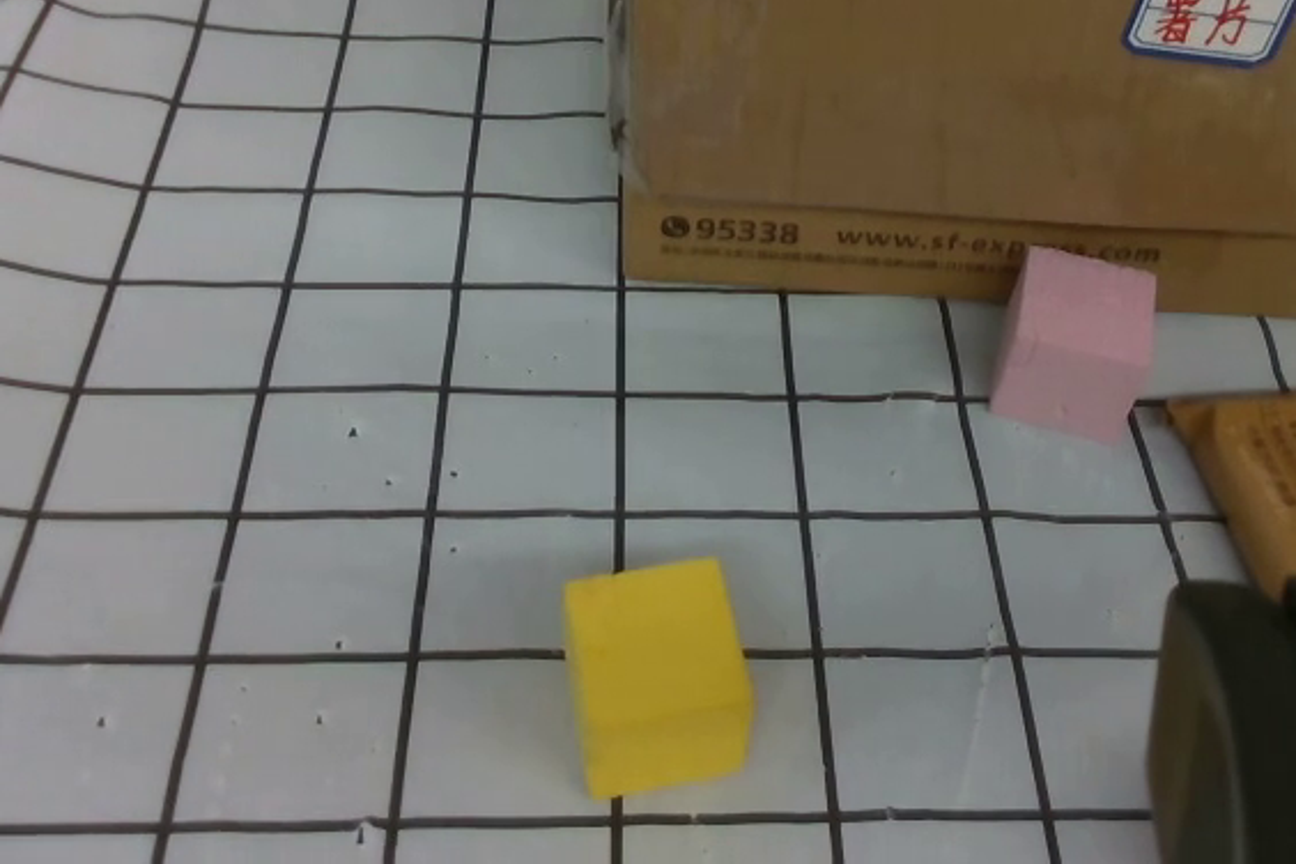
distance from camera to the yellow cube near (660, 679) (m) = 0.31
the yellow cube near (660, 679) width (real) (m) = 0.04
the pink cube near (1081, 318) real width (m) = 0.04
